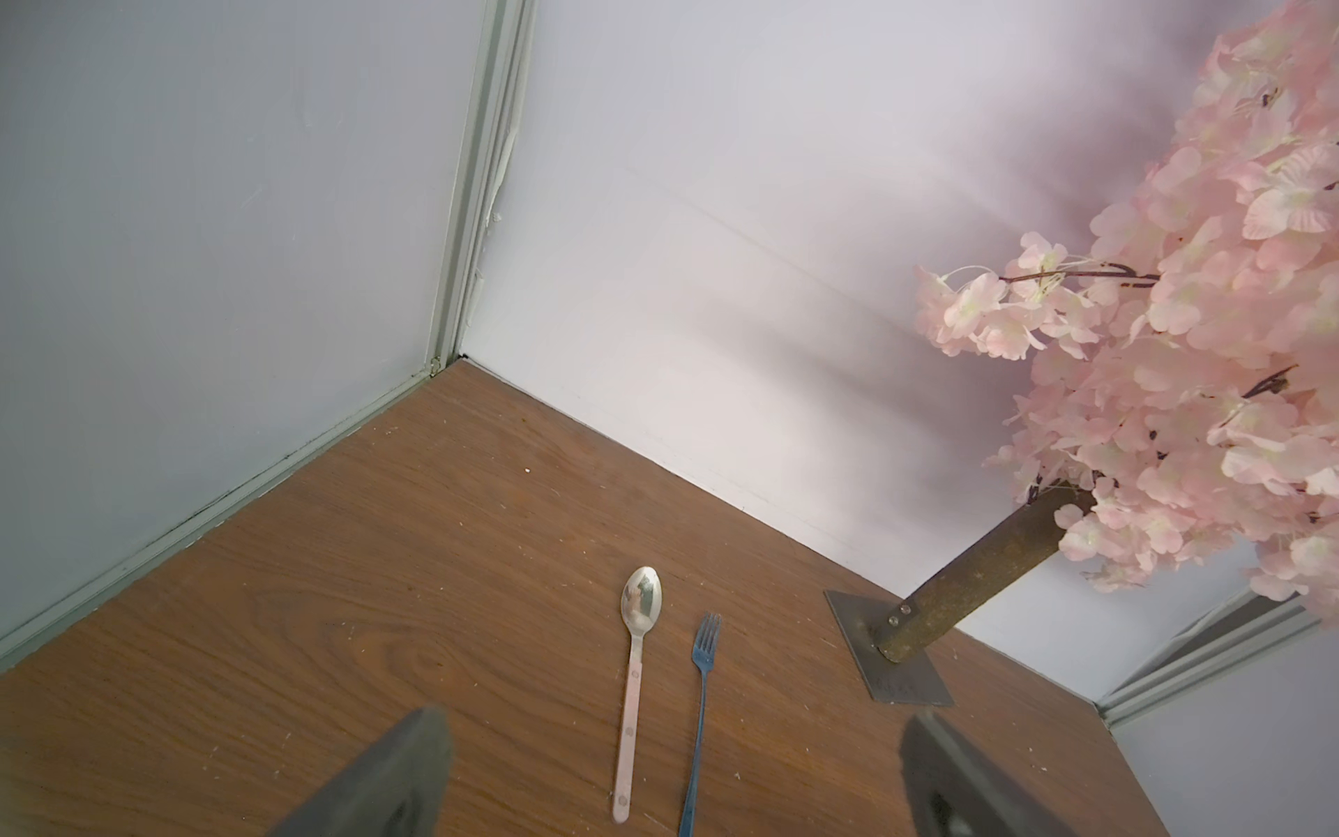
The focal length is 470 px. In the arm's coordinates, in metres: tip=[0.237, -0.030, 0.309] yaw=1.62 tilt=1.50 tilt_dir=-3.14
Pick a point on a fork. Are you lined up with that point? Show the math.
Fork: pixel (708, 632)
Where the gripper would land, going straight down: below the image
Error right in the image ≈ 0.196 m
Error up in the image ≈ 0.285 m
Image right, in the arm's axes = (cos(yaw), sin(yaw)) = (cos(1.62), sin(1.62)) = (-0.049, 0.999)
Image up, in the arm's axes = (-sin(yaw), cos(yaw)) = (-0.999, -0.049)
Move = error right × image right + error up × image up = 0.196 × (-0.049, 0.999) + 0.285 × (-0.999, -0.049) = (-0.294, 0.182) m
New position = tip + move = (0.237, -0.030) + (-0.294, 0.182) = (-0.057, 0.152) m
Distance to move = √((-0.294)² + 0.182²) = 0.346 m
Lined up (within 0.02 m)? 0.346 ≥ 0.02, so no
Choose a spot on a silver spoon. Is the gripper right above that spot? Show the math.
Silver spoon: pixel (644, 597)
Where the gripper would land, going straight down: below the image
Error right in the image ≈ 0.110 m
Error up in the image ≈ 0.280 m
Image right, in the arm's axes = (cos(yaw), sin(yaw)) = (cos(1.62), sin(1.62)) = (-0.049, 0.999)
Image up, in the arm's axes = (-sin(yaw), cos(yaw)) = (-0.999, -0.049)
Move = error right × image right + error up × image up = 0.110 × (-0.049, 0.999) + 0.280 × (-0.999, -0.049) = (-0.285, 0.096) m
New position = tip + move = (0.237, -0.030) + (-0.285, 0.096) = (-0.048, 0.066) m
Distance to move = √((-0.285)² + 0.096²) = 0.301 m
Lined up (within 0.02 m)? 0.301 ≥ 0.02, so no
